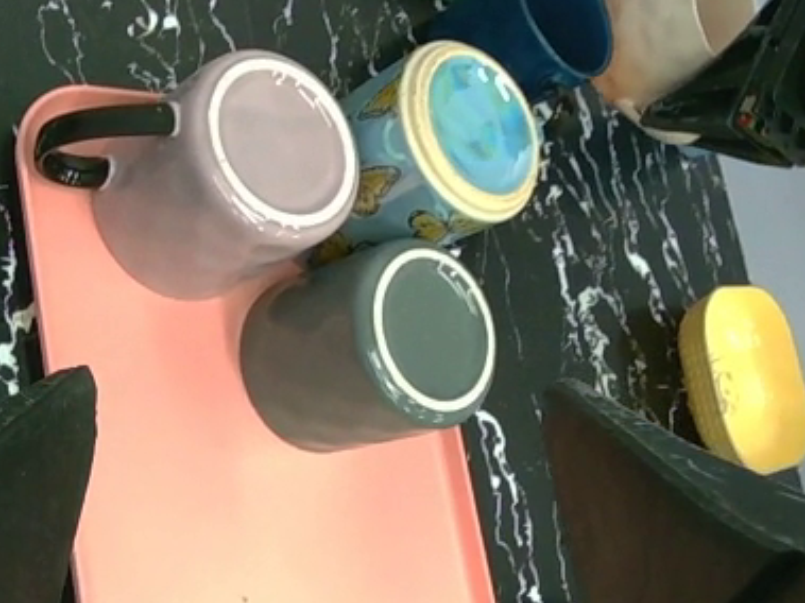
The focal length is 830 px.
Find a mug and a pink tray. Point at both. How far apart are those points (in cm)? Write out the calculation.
Mug: at (230, 179), depth ~ 30.6 cm
Pink tray: at (281, 599), depth ~ 37.4 cm
Offset in the image plane ~ 18.2 cm
Depth offset = 37.4 - 30.6 = 6.8 cm
Total distance = sqrt(offset in the image plane**2 + depth offset**2) = sqrt(18.2**2 + 6.8**2) = 19.4 cm
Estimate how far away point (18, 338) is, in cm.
33.3
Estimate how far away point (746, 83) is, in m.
0.46
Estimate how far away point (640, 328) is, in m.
0.61
